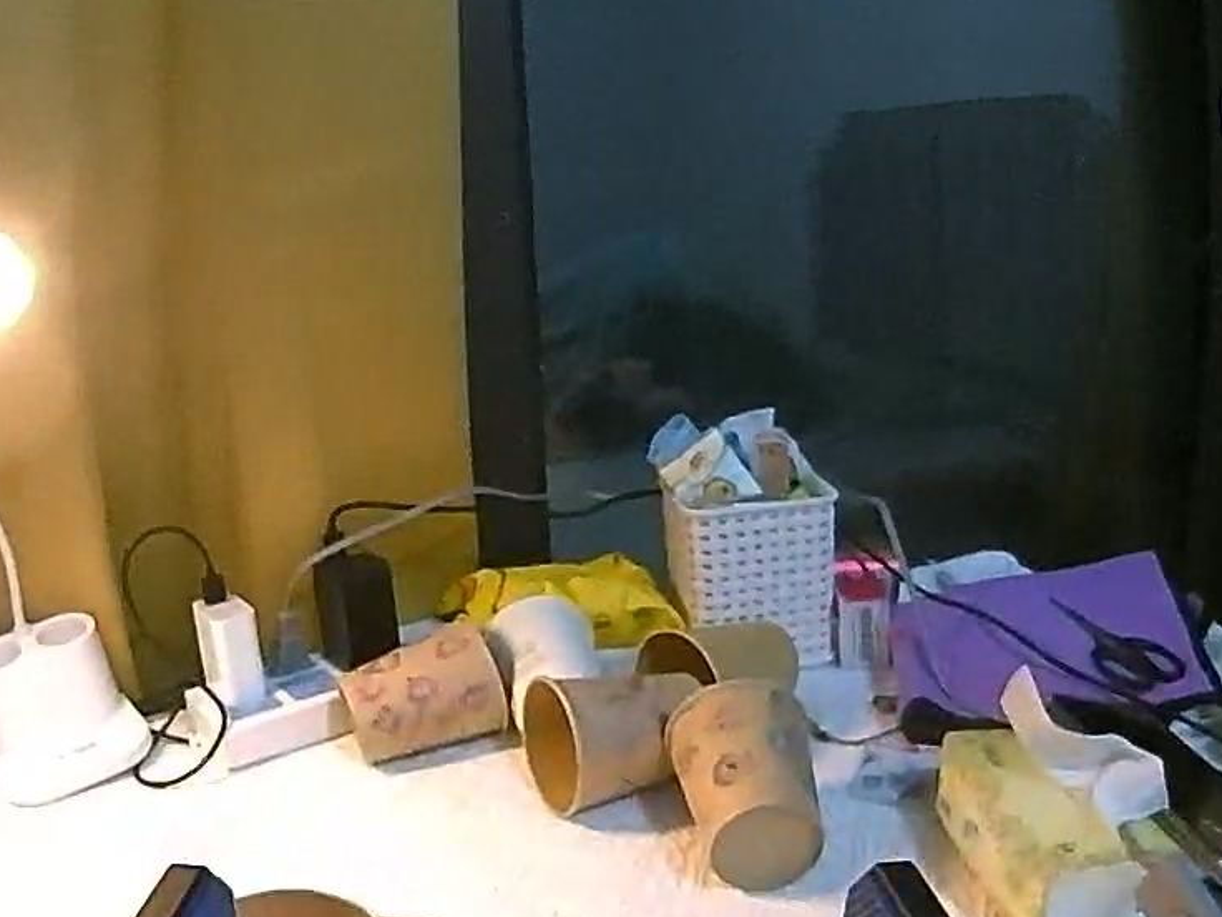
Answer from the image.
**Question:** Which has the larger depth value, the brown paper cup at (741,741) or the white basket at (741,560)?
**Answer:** white basket

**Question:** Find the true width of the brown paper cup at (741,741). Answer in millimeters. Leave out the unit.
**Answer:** 57

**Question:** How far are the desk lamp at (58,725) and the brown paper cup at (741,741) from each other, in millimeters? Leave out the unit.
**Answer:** 405

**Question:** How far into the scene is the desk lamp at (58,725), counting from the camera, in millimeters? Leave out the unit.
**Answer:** 575

